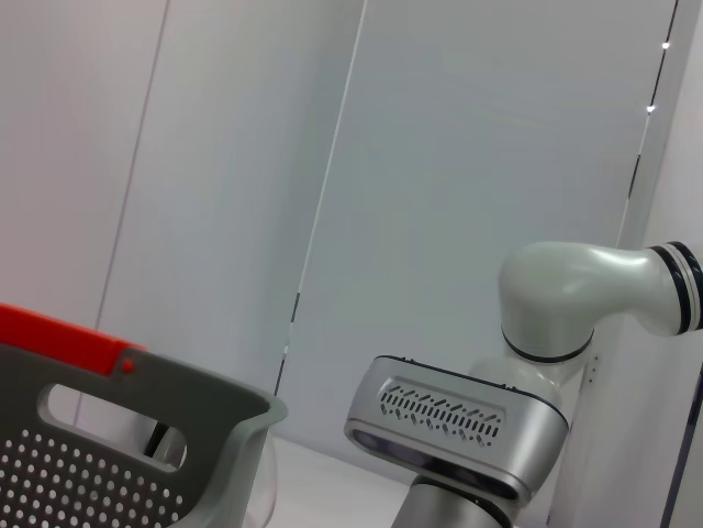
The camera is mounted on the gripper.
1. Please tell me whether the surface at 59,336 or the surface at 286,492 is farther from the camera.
surface at 286,492
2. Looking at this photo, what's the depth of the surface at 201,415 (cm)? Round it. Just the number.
39
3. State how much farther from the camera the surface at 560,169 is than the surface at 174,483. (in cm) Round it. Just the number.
44
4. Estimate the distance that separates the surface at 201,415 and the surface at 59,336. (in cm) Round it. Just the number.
11
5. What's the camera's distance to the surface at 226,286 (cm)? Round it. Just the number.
78
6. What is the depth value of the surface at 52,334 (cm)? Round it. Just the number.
43
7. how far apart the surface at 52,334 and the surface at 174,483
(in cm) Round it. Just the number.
12
